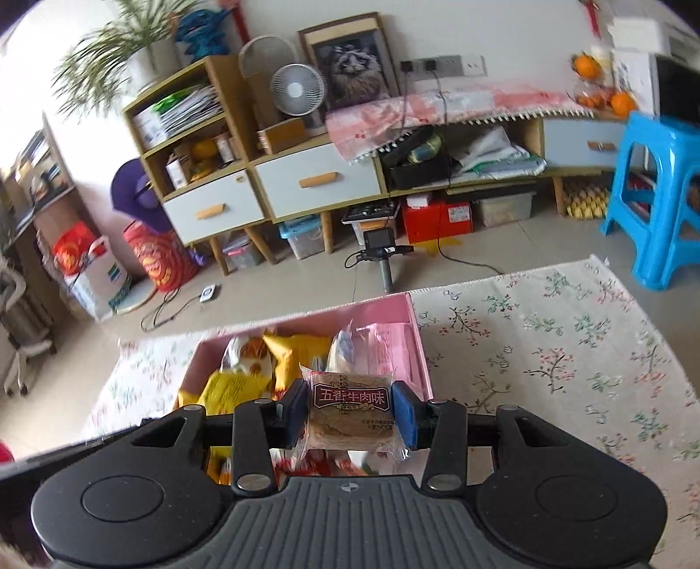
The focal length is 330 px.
How much distance separates the camera from the dark red label near x=351, y=398?
A. 0.057m B. 0.579m C. 0.267m D. 0.124m

D.

Of the pink box near x=420, y=346 and the pole near x=381, y=250, which one is farther from the camera?
A. the pole B. the pink box

A.

Camera-to-point x=544, y=219 range?
A. 1.598m B. 0.977m

B.

Please verify whether the lens is less than 0.5m from point x=78, y=257.
A. Yes B. No

B.

Quick one: point x=201, y=219 or point x=561, y=331, which is farther out from the camera?
A. point x=561, y=331 B. point x=201, y=219

B.

How far does point x=440, y=270 lie from the point of view of this shot?
A. 0.922m B. 1.491m C. 0.570m

A.

Which has the larger distance to the camera, point x=345, y=103 or point x=551, y=361?
A. point x=551, y=361 B. point x=345, y=103

B.

For the log: distance between point x=561, y=331 and the pink box near x=420, y=346?
A. 0.093m B. 0.161m

B.

